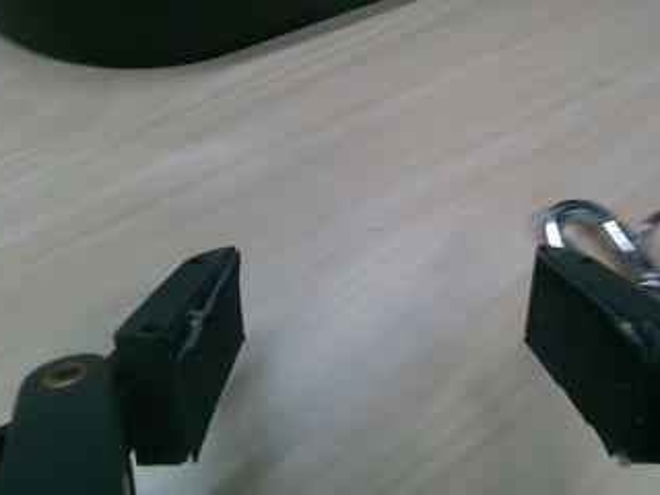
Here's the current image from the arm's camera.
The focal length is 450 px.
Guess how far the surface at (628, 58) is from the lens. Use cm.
Roughly 19.6 centimetres
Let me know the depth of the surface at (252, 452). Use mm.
Roughly 107 millimetres
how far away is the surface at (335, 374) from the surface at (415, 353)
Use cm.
Roughly 2.3 centimetres
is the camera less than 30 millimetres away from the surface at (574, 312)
No
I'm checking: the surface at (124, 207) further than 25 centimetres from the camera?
No
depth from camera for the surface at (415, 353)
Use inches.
Roughly 4.8 inches
